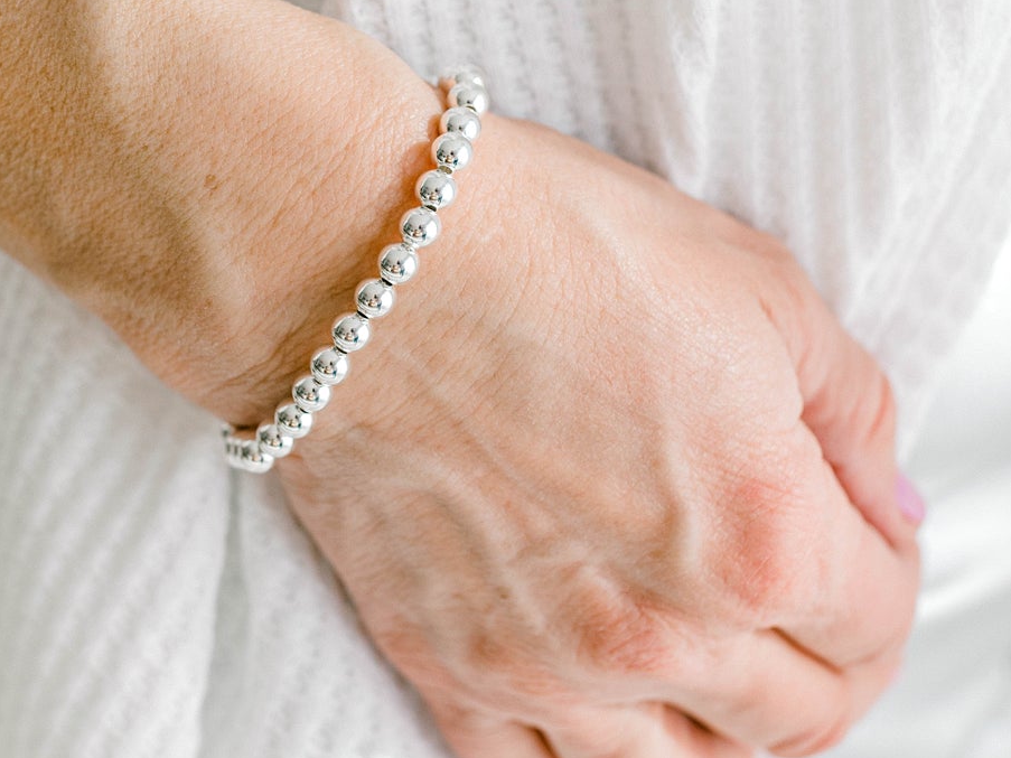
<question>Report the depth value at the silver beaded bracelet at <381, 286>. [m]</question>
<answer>0.329 metres</answer>
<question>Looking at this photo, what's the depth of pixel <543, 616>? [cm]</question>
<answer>35.5 centimetres</answer>
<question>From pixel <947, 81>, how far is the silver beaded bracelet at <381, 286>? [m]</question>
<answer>0.090 metres</answer>
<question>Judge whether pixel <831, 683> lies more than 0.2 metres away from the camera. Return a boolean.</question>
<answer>True</answer>
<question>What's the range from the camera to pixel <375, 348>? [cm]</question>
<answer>33.5 centimetres</answer>
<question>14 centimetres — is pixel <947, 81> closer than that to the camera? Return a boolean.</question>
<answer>False</answer>
